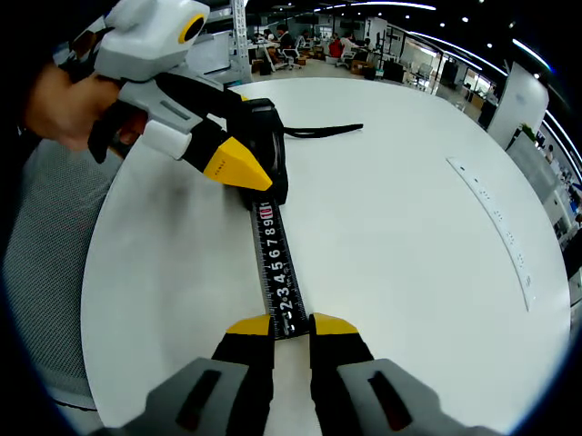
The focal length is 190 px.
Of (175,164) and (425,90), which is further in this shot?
(425,90)

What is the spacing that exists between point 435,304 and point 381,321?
0.056 meters

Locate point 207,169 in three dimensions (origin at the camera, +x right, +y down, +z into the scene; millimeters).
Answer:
(-57, -37, 115)

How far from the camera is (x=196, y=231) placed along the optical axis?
16.4 centimetres

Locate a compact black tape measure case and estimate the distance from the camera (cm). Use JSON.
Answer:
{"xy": [271, 146], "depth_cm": 13.5}

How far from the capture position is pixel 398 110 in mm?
334

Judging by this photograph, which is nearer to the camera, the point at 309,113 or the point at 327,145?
the point at 327,145

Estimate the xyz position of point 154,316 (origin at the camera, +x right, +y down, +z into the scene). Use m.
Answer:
(-0.118, 0.078, 0.117)

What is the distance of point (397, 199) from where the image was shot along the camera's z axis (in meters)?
0.183

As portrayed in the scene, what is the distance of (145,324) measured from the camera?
0.367 ft

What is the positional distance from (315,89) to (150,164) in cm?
38.8

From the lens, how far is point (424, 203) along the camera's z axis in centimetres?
18.1

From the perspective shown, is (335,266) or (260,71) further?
(260,71)

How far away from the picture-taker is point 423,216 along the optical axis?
171 millimetres

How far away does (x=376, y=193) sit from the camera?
0.616 feet

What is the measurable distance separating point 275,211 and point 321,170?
81 millimetres

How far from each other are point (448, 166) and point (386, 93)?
34.5 cm

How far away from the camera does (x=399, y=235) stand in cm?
15.9
